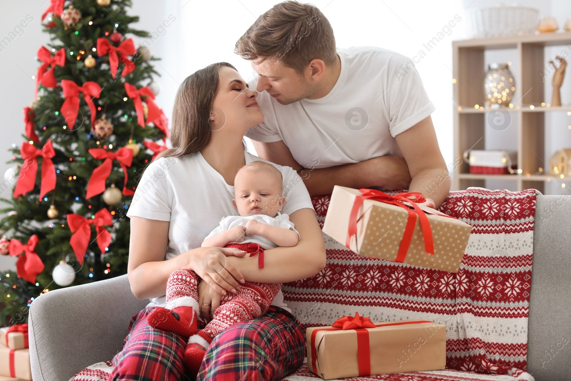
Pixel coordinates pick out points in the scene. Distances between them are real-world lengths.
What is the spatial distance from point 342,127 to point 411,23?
2.08m

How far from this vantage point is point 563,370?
4.78 feet

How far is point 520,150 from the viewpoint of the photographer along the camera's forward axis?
11.5 feet

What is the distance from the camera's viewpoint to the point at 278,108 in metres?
1.89

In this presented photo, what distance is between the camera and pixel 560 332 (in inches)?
57.9

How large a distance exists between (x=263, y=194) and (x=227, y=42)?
237cm

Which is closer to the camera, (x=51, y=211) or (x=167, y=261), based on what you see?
(x=167, y=261)

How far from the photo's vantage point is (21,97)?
11.6ft

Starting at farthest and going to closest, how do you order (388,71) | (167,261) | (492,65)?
(492,65) → (388,71) → (167,261)

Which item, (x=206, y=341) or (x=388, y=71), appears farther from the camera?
(x=388, y=71)

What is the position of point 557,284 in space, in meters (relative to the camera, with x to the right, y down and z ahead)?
(0.82, 0.28, 1.51)

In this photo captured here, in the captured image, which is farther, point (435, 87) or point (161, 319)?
point (435, 87)

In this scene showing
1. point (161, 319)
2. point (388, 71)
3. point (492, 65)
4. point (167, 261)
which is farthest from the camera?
point (492, 65)

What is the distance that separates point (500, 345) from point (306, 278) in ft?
2.08

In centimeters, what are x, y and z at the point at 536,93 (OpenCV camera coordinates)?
(183, -71, 365)

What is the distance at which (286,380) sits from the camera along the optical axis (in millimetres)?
1393

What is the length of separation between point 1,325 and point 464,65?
3.47 m

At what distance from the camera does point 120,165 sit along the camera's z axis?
8.38ft

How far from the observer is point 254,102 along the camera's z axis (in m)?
1.78

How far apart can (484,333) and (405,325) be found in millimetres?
275

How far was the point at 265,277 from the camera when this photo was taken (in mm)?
1476

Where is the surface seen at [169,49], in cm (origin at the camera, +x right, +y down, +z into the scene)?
(-91, -110, 392)

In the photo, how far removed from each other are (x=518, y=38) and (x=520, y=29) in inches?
3.6
